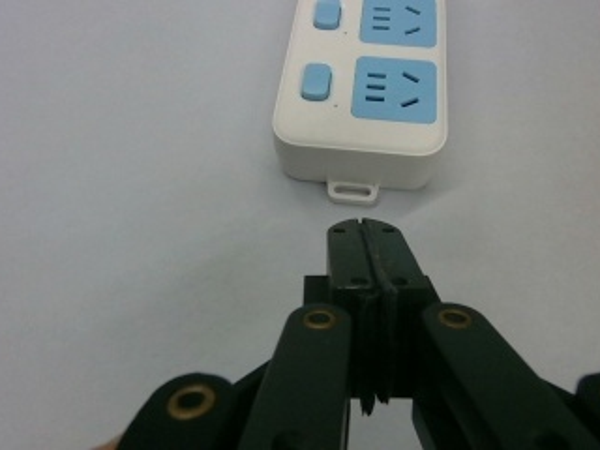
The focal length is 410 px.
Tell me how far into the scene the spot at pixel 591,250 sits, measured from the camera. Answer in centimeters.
about 16.4cm
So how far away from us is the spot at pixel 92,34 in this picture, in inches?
about 9.4in
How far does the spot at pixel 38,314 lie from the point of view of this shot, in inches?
about 6.7in
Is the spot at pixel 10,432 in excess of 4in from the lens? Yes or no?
yes
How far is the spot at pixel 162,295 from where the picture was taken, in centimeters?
about 16.9cm
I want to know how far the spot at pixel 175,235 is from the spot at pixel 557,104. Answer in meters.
about 0.198m
